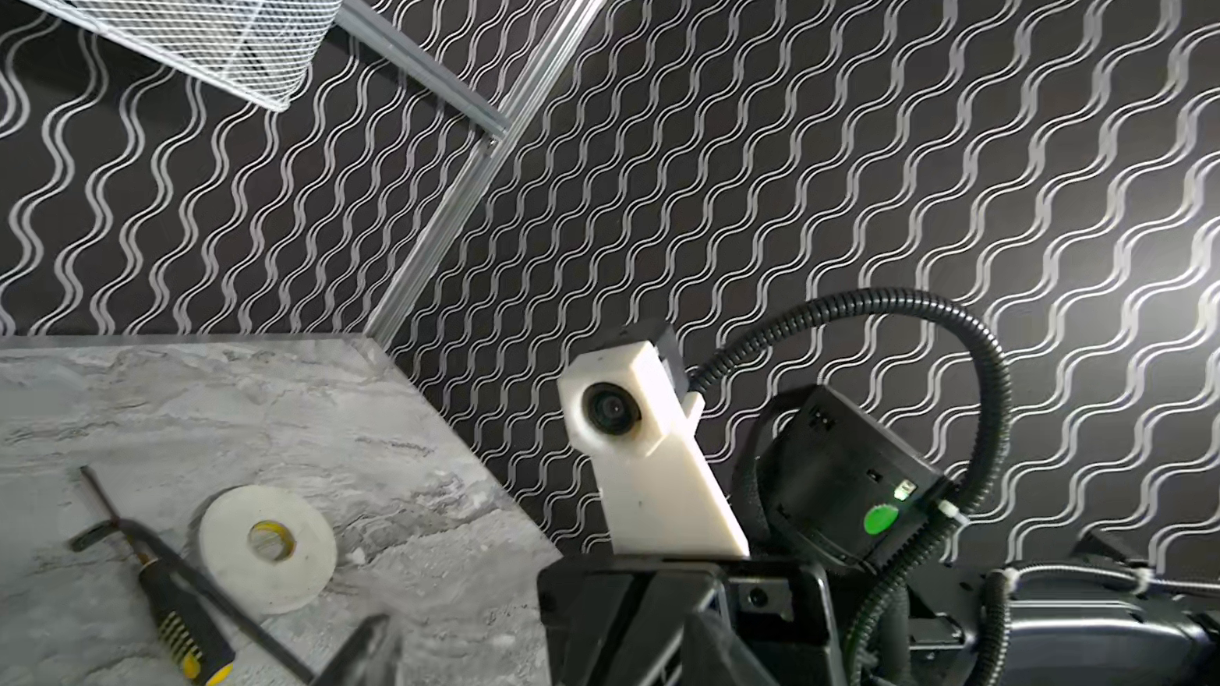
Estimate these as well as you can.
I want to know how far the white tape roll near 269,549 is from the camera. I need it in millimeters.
465 mm.
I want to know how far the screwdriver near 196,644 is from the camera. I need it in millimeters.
355 mm.
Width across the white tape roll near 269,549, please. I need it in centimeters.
Just about 11.9 cm.
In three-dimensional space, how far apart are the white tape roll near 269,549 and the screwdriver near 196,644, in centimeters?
It's about 11.2 cm.
